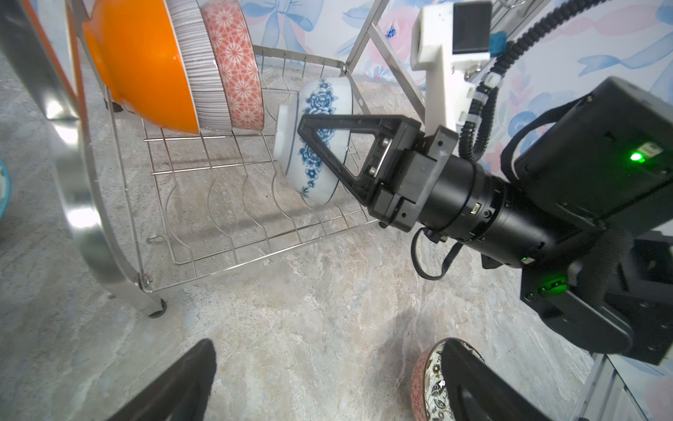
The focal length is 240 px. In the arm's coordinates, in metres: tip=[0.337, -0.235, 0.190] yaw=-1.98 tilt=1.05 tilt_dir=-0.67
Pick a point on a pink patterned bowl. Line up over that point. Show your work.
Pink patterned bowl: at (223, 13)
Where the gripper would land: (255, 360)
Offset right in the picture ≈ -0.087 m
Offset up in the picture ≈ 0.236 m
Picture right, in the arm's axes = (cos(yaw), sin(yaw)) = (cos(-1.98), sin(-1.98)) = (-0.398, -0.917)
Picture up, in the arm's axes = (-sin(yaw), cos(yaw)) = (0.917, -0.398)
Move = offset right × picture right + offset up × picture up = -0.087 × (-0.398, -0.917) + 0.236 × (0.917, -0.398) = (0.251, -0.014) m
New position = tip + move = (0.337, -0.235) + (0.251, -0.014) = (0.588, -0.249) m
Distance to move = √(0.251² + (-0.014)²) = 0.251 m
Lined up before the move (within 0.02 m)? 0.251 ≥ 0.02, so no
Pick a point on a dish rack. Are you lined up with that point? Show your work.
Dish rack: at (249, 220)
Where the gripper would land: (255, 360)
Offset right in the picture ≈ -0.029 m
Offset up in the picture ≈ 0.141 m
Picture right, in the arm's axes = (cos(yaw), sin(yaw)) = (cos(-1.98), sin(-1.98)) = (-0.398, -0.917)
Picture up, in the arm's axes = (-sin(yaw), cos(yaw)) = (0.917, -0.398)
Move = offset right × picture right + offset up × picture up = -0.029 × (-0.398, -0.917) + 0.141 × (0.917, -0.398) = (0.141, -0.030) m
New position = tip + move = (0.337, -0.235) + (0.141, -0.030) = (0.478, -0.265) m
Distance to move = √(0.141² + (-0.030)²) = 0.144 m
Lined up (within 0.02 m)? 0.144 ≥ 0.02, so no
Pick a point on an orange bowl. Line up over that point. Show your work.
Orange bowl: at (129, 35)
Where the gripper would land: (255, 360)
Offset right in the picture ≈ -0.137 m
Offset up in the picture ≈ 0.186 m
Picture right, in the arm's axes = (cos(yaw), sin(yaw)) = (cos(-1.98), sin(-1.98)) = (-0.398, -0.917)
Picture up, in the arm's axes = (-sin(yaw), cos(yaw)) = (0.917, -0.398)
Move = offset right × picture right + offset up × picture up = -0.137 × (-0.398, -0.917) + 0.186 × (0.917, -0.398) = (0.225, 0.052) m
New position = tip + move = (0.337, -0.235) + (0.225, 0.052) = (0.562, -0.183) m
Distance to move = √(0.225² + 0.052²) = 0.231 m
Lined up before the move (within 0.02 m)? 0.231 ≥ 0.02, so no
